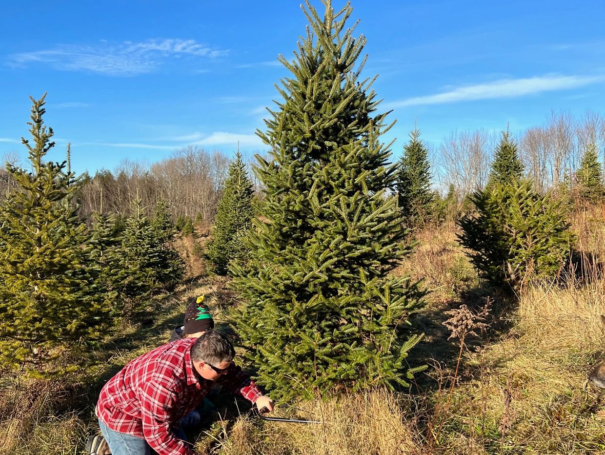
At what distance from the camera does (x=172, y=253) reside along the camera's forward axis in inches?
601

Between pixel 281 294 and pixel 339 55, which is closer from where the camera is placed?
pixel 281 294

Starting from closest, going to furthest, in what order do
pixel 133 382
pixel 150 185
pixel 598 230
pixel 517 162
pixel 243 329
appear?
1. pixel 133 382
2. pixel 243 329
3. pixel 598 230
4. pixel 517 162
5. pixel 150 185

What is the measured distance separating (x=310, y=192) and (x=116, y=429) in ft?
8.44

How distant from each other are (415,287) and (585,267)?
513cm

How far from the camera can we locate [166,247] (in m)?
15.7

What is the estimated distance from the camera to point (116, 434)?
2.65 metres

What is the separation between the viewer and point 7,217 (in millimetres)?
6293

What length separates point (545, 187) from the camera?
1296 centimetres

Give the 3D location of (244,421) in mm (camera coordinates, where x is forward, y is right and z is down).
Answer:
(3299, -531, 1762)

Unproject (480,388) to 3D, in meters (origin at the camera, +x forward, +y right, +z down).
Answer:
(3.77, 1.85, 1.68)

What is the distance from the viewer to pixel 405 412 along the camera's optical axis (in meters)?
3.15

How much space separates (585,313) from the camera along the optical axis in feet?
17.0

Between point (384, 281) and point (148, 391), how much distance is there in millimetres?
2311

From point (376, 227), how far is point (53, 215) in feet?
20.8

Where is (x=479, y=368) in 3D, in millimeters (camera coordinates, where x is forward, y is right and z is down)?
(4410, 2154, 1714)

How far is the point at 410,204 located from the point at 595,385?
1318 cm

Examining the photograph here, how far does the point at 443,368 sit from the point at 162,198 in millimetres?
22211

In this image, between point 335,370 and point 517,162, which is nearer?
point 335,370

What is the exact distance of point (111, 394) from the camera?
8.79 ft

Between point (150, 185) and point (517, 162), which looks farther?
point (150, 185)

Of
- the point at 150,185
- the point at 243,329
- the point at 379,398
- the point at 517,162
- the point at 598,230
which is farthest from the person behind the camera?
the point at 150,185

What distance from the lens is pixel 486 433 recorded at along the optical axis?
3.05m
